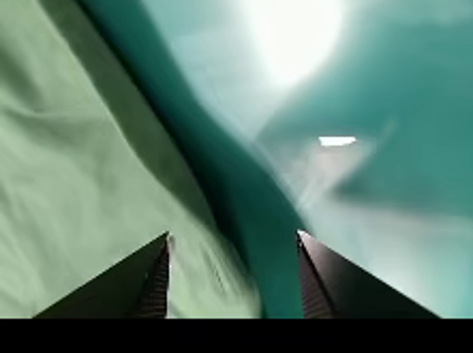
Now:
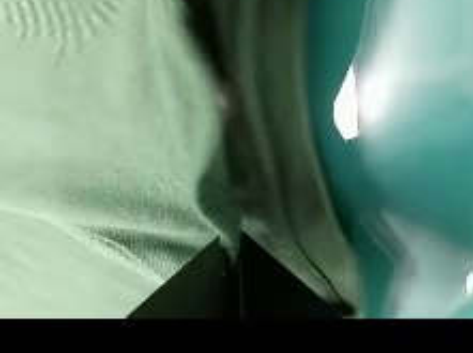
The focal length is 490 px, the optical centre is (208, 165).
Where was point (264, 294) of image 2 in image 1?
on the gripper
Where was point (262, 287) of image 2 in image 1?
on the gripper
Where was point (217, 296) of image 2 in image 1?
on the gripper
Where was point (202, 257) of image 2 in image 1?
on the gripper
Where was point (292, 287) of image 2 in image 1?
on the gripper
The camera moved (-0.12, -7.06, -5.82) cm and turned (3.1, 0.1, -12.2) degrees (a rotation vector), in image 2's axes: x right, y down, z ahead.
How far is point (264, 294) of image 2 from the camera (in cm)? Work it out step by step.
Match in image 1: it moves with the camera, so can't triangulate
Depth by eye ≈ 13.9 cm
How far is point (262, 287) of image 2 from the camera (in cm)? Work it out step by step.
Match in image 1: it moves with the camera, so can't triangulate
Depth by eye ≈ 14.3 cm
